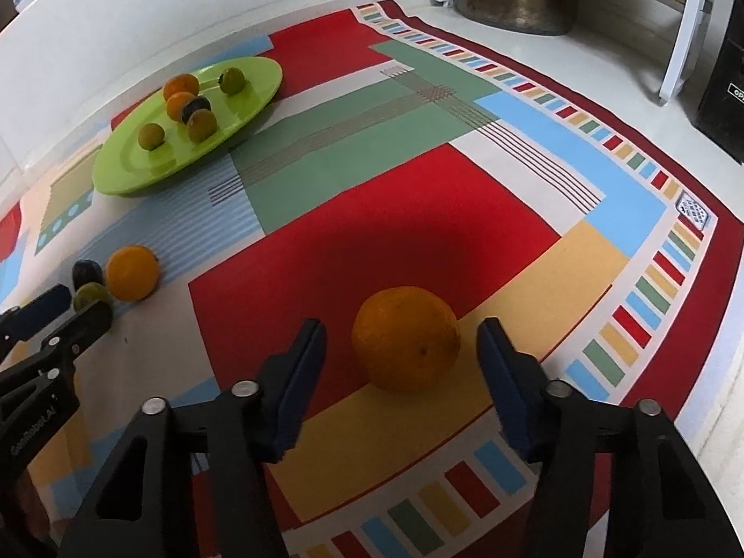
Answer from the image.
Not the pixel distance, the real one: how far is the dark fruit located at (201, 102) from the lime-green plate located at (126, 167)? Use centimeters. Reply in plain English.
Straight-line distance, the dark fruit located at (201, 102) to the lime-green plate located at (126, 167): 9.5 cm.

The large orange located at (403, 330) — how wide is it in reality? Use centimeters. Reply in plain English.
The breadth of the large orange located at (403, 330) is about 3.7 cm.

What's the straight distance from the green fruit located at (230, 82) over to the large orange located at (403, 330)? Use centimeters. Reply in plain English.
The vector from the green fruit located at (230, 82) to the large orange located at (403, 330) has a length of 29.8 cm.

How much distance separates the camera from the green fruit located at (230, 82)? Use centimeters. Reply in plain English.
The camera's distance to the green fruit located at (230, 82) comes out to 27.0 cm.

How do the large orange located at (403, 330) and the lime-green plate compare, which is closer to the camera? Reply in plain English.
The nearer to the camera, of the large orange located at (403, 330) and the lime-green plate, is the large orange.

